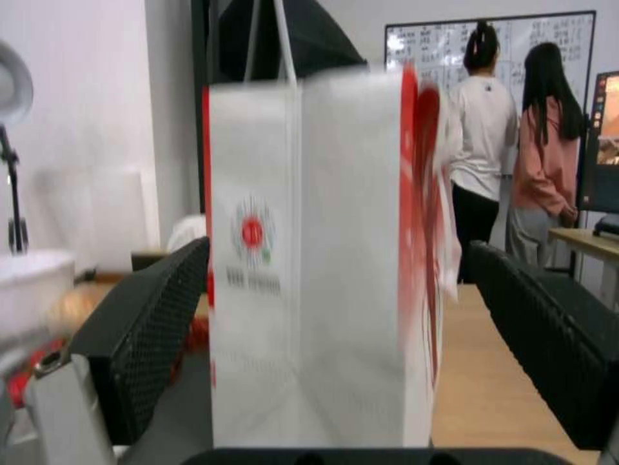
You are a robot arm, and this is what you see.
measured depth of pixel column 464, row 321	65.2 centimeters.
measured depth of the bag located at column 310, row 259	25.1 centimeters.
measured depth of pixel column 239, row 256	28.2 centimeters.
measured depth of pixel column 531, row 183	169.4 centimeters.
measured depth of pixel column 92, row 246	88.7 centimeters.
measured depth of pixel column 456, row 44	238.4 centimeters.
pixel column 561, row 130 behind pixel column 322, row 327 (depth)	138.4 centimeters.
